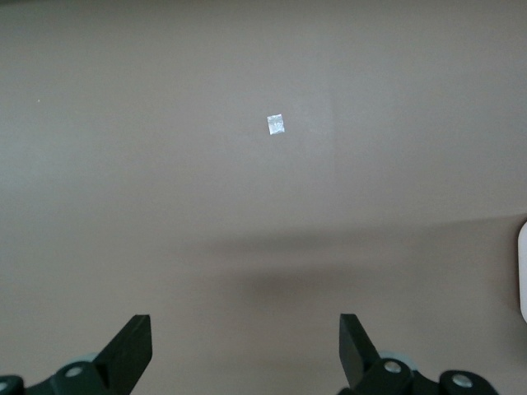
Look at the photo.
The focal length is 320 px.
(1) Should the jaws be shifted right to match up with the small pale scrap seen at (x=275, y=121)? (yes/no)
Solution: Yes.
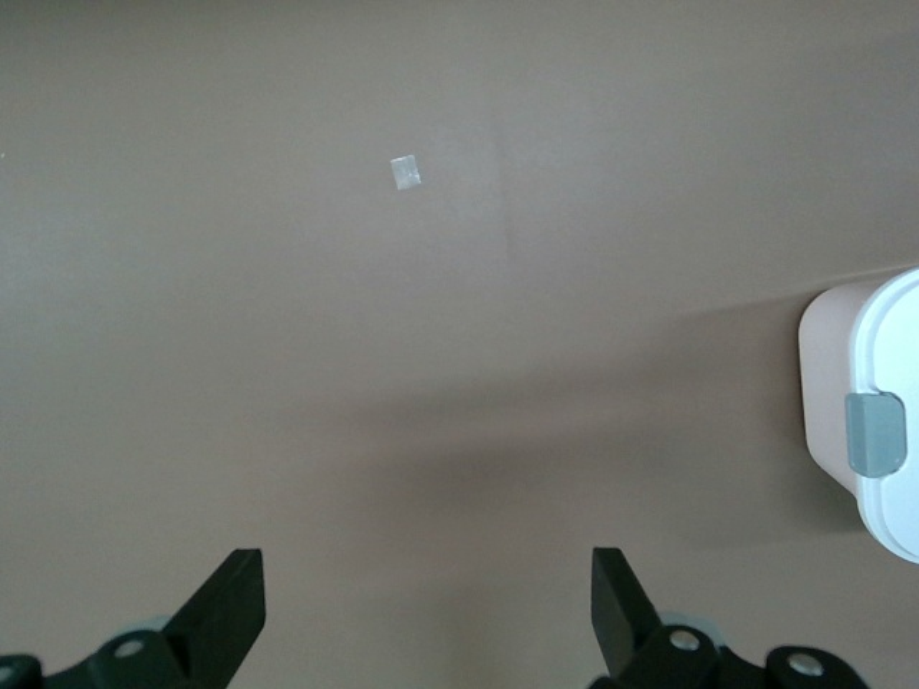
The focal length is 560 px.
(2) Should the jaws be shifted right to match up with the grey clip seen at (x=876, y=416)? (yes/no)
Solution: Yes.
